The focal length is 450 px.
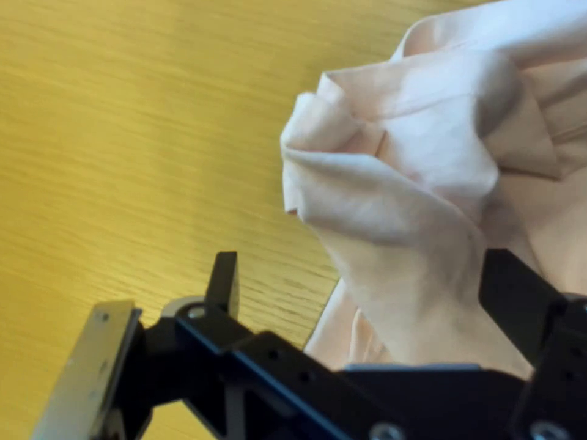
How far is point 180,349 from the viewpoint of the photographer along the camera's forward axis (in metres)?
0.111

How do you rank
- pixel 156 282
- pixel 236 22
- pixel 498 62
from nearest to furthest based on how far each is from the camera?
pixel 498 62 → pixel 236 22 → pixel 156 282

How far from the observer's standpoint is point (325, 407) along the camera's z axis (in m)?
0.075

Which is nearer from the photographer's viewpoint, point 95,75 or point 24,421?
point 95,75

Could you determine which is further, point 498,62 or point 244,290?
point 244,290

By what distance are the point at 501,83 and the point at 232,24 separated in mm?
116

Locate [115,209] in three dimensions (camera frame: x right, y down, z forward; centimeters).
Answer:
(-9.3, -0.6, 23.3)

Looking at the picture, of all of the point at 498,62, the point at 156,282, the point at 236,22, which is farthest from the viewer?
the point at 156,282

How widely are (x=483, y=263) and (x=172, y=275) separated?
15.0 centimetres

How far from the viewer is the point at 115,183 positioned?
9.03 inches

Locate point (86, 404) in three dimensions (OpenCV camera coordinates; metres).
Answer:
(-0.039, 0.034, 0.082)

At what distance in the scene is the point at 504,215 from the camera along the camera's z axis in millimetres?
181

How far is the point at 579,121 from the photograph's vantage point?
0.557ft

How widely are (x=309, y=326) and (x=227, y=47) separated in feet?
0.457

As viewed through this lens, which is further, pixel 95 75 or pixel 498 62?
pixel 95 75

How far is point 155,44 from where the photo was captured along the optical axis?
8.26 inches

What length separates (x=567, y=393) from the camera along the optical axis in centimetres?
7.9

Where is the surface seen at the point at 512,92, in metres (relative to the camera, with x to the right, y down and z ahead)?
(0.078, -0.046, 0.163)

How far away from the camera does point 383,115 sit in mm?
178

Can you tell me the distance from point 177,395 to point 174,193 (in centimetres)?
12.7

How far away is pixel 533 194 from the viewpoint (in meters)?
0.184

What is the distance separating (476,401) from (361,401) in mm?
27

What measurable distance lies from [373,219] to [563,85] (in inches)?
3.31
